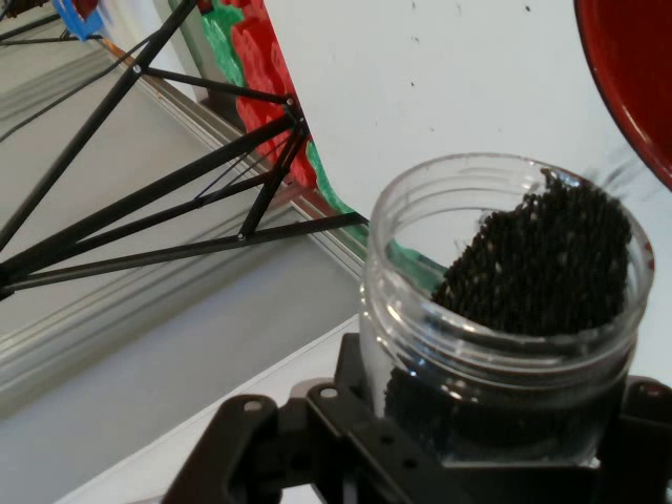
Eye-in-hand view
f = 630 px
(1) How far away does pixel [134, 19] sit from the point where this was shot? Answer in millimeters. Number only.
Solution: 1431
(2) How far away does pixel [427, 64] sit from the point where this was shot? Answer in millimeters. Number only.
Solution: 450
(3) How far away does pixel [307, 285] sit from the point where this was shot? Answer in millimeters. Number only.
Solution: 1026
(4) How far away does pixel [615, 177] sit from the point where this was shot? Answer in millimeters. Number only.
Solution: 343
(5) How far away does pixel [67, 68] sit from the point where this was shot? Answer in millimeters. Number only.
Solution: 2760
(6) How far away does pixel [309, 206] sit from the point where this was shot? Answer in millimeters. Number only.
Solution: 1091
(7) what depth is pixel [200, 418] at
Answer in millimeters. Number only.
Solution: 861
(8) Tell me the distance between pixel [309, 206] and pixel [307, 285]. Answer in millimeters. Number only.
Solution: 148
